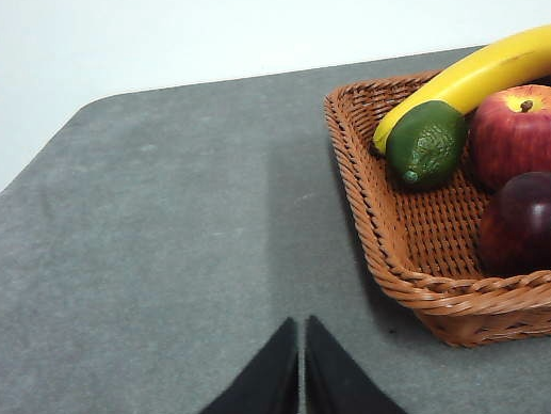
Work out how much farther pixel (x=160, y=89) lies from the camera than the plum near (x=541, y=222) does. In centimeters, please. 48 cm.
Quick sanity check: the bumpy green fruit near (x=427, y=145) more than 40 cm out from the camera? Reply YES or NO. NO.
From the camera's point of view, is the long yellow banana near (x=497, y=70) or the red apple near (x=523, y=132) farther away? The long yellow banana.
I need to know: is pixel (x=463, y=4) nearer the camera than pixel (x=11, y=354) is? Reply YES or NO. NO.
Which has the larger depth value, pixel (x=550, y=26) or pixel (x=279, y=394)? Pixel (x=550, y=26).
In the actual world, the long yellow banana near (x=497, y=70) is how far from the red apple near (x=523, y=132) (centimeters)? 10 cm.
